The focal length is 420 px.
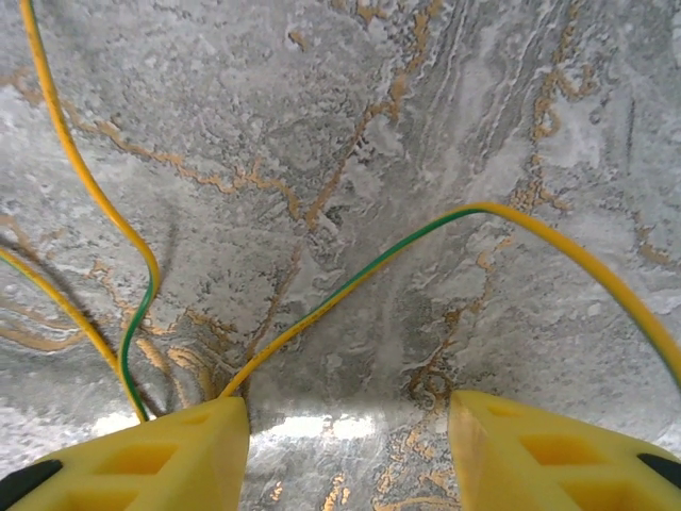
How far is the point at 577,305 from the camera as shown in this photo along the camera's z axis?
8.7 cm

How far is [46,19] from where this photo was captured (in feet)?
0.252

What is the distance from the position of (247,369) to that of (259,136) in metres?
0.050

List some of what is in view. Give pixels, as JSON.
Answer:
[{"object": "cables", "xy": [352, 283]}]

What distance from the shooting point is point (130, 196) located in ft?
0.276

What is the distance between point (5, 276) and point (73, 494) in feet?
0.178

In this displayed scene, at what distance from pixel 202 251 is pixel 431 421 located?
0.063 metres

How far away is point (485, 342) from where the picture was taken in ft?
0.294

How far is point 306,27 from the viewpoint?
0.076m

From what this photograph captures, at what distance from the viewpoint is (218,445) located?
76mm

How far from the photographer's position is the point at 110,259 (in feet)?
0.286

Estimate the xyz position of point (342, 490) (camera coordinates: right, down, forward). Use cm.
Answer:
(0.0, 5.6, 9.9)

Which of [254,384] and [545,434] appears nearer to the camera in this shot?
[545,434]

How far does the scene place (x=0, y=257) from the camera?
8.7 cm

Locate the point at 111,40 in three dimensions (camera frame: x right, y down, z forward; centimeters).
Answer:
(-4.3, -4.0, 7.7)

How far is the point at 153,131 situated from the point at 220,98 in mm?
15
